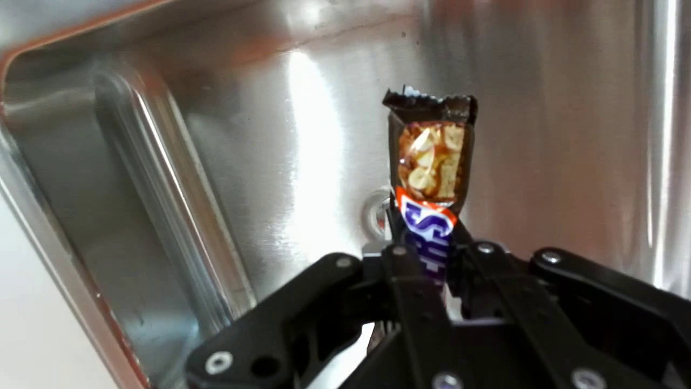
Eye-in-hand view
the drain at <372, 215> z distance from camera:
0.33m.
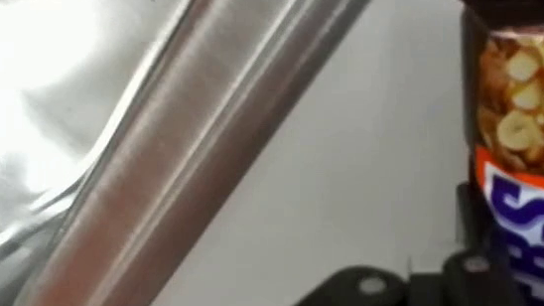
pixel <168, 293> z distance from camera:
0.23m.
